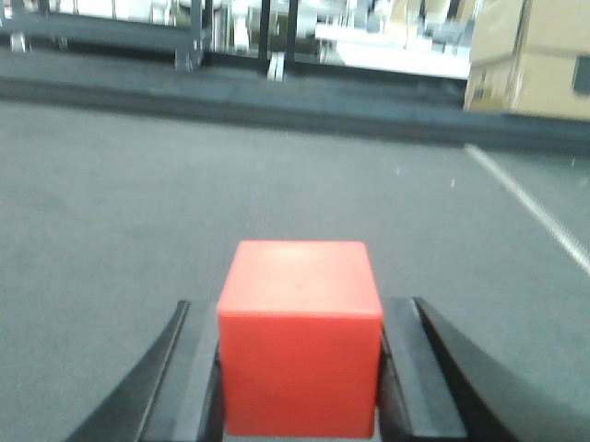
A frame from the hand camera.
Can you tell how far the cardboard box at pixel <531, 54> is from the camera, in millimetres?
908 millimetres.
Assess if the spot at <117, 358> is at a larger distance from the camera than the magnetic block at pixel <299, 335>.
Yes.
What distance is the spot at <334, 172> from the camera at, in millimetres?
785 millimetres.
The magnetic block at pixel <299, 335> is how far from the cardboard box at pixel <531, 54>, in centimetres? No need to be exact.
100 centimetres.
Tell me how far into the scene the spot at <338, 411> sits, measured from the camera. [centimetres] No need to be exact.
10 centimetres.
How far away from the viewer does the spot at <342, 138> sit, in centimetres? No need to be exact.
94 centimetres.
